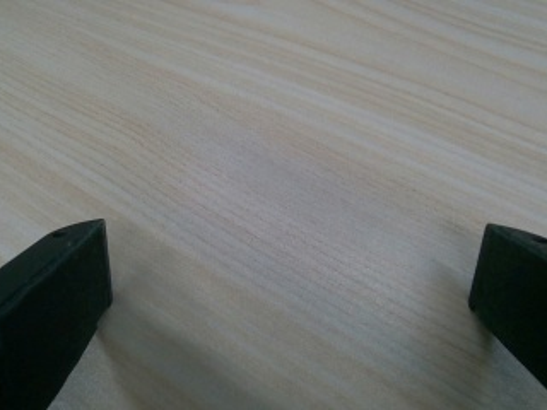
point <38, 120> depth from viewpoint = 4.7 inches
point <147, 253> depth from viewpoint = 4.0 inches
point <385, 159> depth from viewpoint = 4.7 inches
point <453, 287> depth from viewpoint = 4.0 inches
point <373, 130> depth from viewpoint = 4.9 inches
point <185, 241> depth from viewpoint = 4.1 inches
